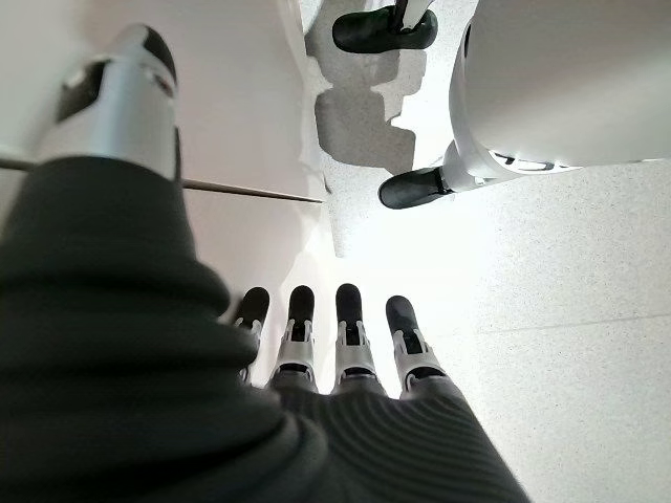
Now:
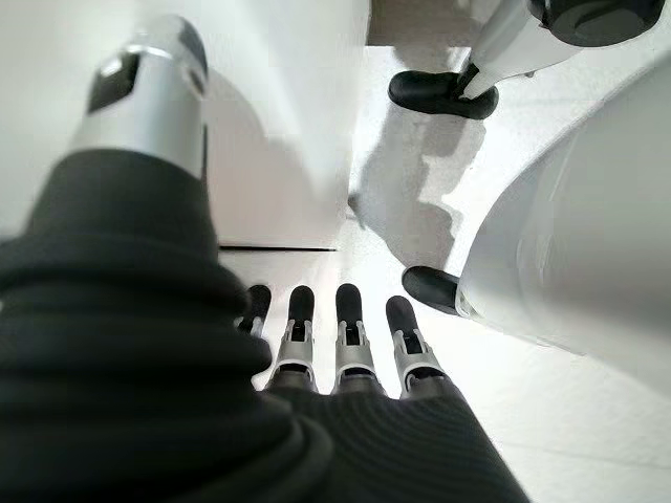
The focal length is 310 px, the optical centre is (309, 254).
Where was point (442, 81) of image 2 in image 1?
[381, 16]
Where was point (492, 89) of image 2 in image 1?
[427, 13]
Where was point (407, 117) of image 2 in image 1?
[357, 61]
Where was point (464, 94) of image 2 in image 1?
[405, 25]
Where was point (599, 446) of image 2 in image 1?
[588, 314]
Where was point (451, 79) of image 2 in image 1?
[388, 12]
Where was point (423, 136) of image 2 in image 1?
[376, 75]
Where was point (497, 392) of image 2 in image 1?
[490, 290]
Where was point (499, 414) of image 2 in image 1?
[496, 308]
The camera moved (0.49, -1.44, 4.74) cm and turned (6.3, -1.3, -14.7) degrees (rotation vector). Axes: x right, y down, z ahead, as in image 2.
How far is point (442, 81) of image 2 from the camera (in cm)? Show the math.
Match in image 1: (381, 16)
Lens distortion: small
With the camera's turn undone = (381, 16) rotated by (-6.3, 1.3, 14.7) degrees = (434, 89)
Disparity in x = 434 - 442 = -8 px, too small to triangulate
Depth by eye ~ 49.8 cm
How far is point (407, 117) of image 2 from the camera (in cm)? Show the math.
Match in image 1: (357, 61)
Lens distortion: small
With the camera's turn undone = (357, 61) rotated by (-6.3, 1.3, 14.7) degrees = (402, 122)
Disparity in x = 402 - 407 = -5 px, too small to triangulate
Depth by eye ~ 54.9 cm
